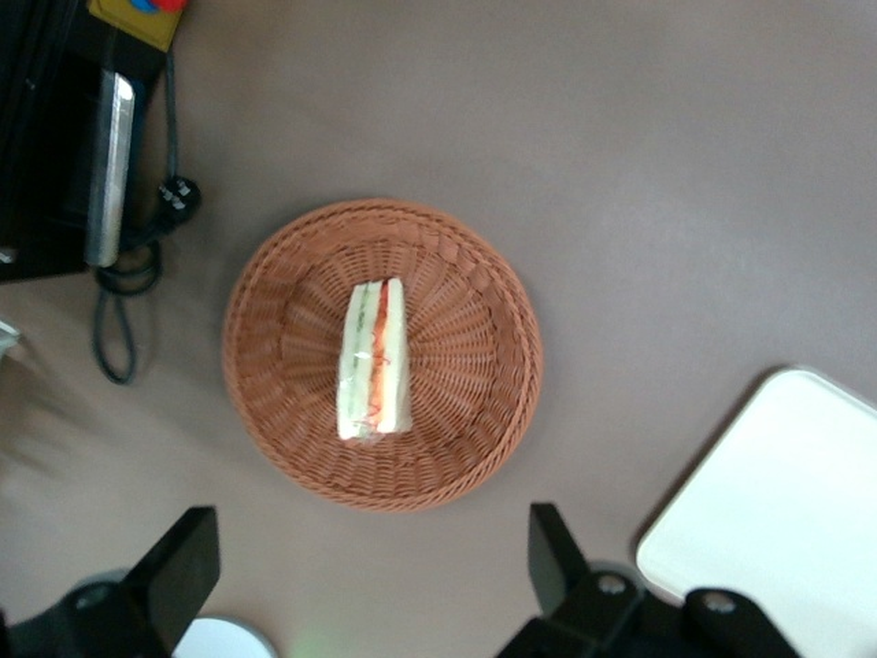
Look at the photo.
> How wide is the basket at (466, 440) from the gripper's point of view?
About 29.1 centimetres.
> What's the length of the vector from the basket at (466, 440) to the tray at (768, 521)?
Just about 31.9 centimetres.
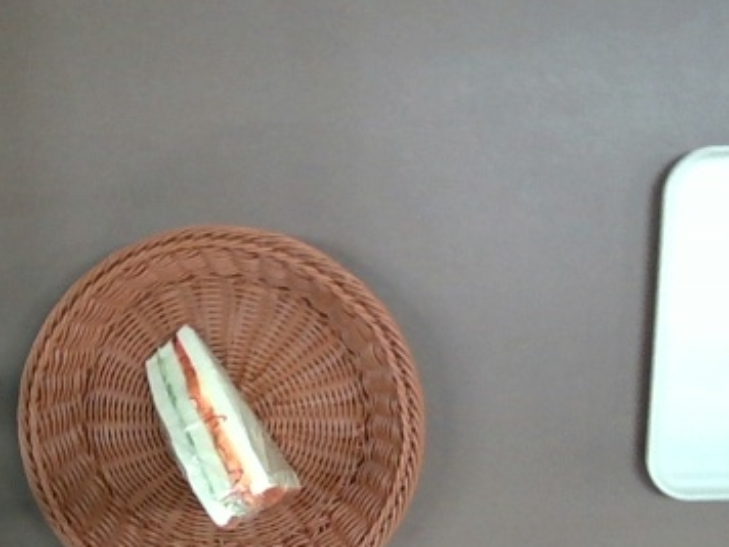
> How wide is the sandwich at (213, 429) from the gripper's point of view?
About 5.9 centimetres.
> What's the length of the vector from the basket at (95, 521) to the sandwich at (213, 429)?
Just about 15.2 centimetres.
